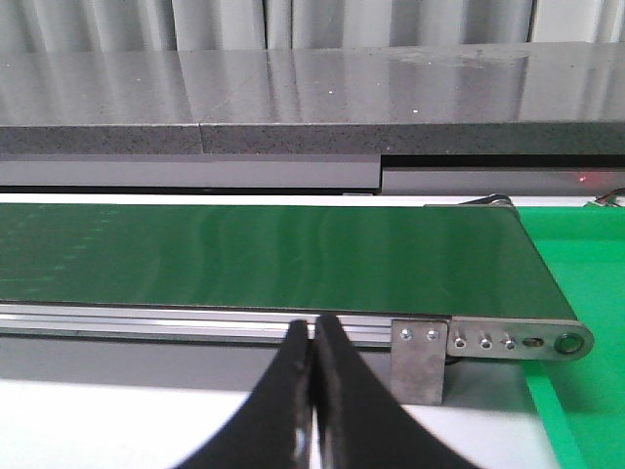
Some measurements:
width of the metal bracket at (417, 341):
3.3 cm.
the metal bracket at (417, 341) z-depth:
29.5 cm.
